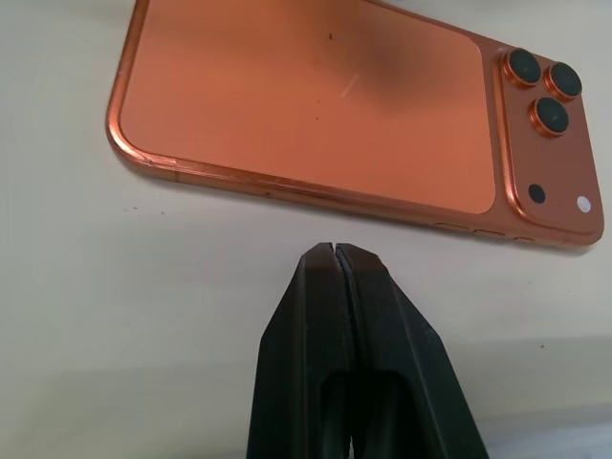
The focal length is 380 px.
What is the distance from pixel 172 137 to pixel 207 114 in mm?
12

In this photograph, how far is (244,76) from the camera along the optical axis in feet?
0.349

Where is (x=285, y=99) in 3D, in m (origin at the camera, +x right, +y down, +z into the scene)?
(-0.004, -0.037, 0.108)

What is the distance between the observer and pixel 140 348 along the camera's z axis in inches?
3.54

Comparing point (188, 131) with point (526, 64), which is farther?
point (526, 64)

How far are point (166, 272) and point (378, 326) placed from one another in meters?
0.057

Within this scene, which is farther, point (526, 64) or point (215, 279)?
point (526, 64)

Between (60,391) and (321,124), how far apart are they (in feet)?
0.306

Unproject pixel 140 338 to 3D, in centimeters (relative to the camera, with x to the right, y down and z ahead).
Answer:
(-3.9, 2.6, 9.0)

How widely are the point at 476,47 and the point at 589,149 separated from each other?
0.057 metres

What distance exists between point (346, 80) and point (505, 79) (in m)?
0.065

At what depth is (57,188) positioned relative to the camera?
0.094 meters

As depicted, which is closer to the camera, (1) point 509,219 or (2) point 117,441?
(2) point 117,441

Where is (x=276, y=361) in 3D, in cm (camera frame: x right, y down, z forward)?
(-0.4, 2.1, 6.1)

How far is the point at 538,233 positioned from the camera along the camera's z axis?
0.125 meters

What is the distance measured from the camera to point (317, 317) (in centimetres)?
6.5

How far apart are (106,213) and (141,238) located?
1.1cm

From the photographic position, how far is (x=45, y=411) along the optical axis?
82 mm

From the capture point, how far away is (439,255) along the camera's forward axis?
4.71 inches

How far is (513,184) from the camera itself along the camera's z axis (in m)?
0.124

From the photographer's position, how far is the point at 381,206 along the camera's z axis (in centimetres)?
10.9
